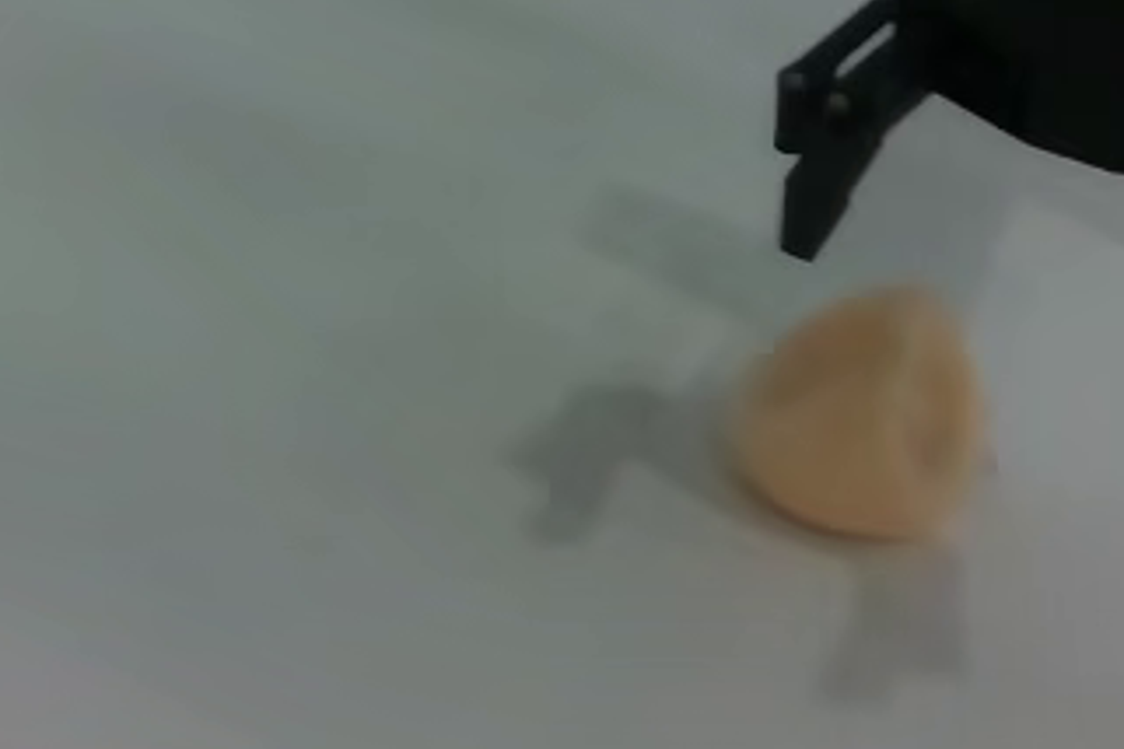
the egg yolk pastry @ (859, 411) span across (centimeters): 5.0
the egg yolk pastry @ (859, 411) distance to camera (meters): 0.444
